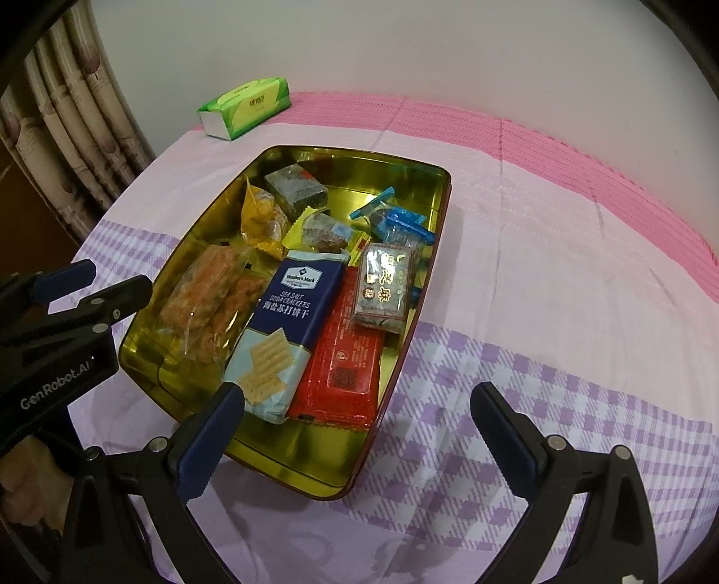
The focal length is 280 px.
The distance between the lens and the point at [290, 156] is 22.7 cm.
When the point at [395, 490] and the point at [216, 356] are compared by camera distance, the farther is the point at [216, 356].
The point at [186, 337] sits 15.1 cm from the camera.
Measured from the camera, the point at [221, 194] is 19.3 cm away.
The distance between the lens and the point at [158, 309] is 15.9 cm.
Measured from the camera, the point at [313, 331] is 15.6 cm away.
